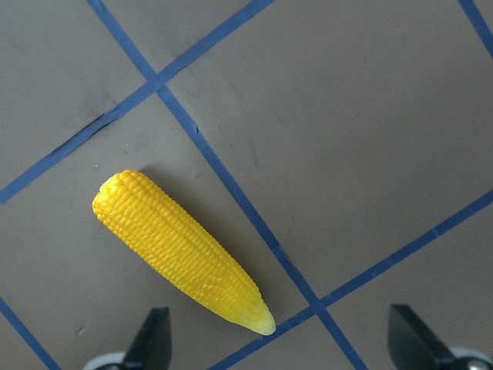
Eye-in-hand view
(1) The corn at [131, 204] width?
Solution: 4.7 cm
(2) Can u tell how long the corn at [131, 204] is
Solution: 18.2 cm
